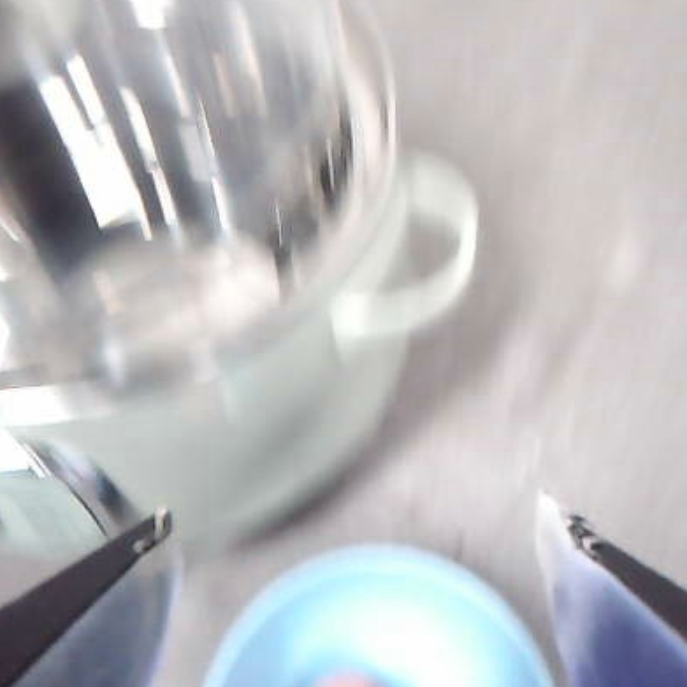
Expressed in the hand's own frame, the displacement to the blue bowl-shaped plate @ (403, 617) is 1.6 cm to the right, 12.5 cm down and 13.8 cm forward.
